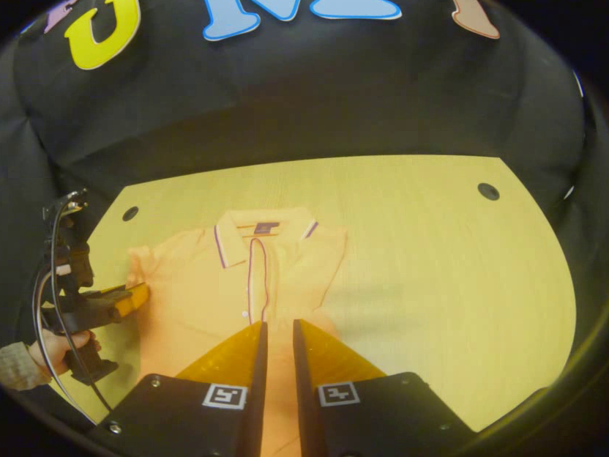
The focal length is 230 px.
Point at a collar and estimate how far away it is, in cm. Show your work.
Location: (295, 217)
Endpoints: (216, 243), (307, 211)
Size in pixels = √((307 − 216)² + (243 − 211)²) = 96 px
True size ≈ 16.6 cm
Depth = focal length × true size ÷ size in pixels = 230 × 16.6 ÷ 96 = 39.8 cm
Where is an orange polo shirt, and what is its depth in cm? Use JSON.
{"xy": [236, 272], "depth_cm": 33.4}
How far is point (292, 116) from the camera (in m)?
0.435
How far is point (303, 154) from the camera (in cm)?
52.3
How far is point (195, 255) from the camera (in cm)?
37.5
